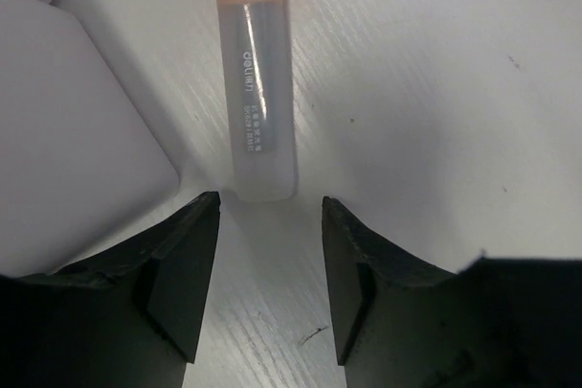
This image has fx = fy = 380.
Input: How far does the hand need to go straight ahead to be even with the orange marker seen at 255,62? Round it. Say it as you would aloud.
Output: four centimetres
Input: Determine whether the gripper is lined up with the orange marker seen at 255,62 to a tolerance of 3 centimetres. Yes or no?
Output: no
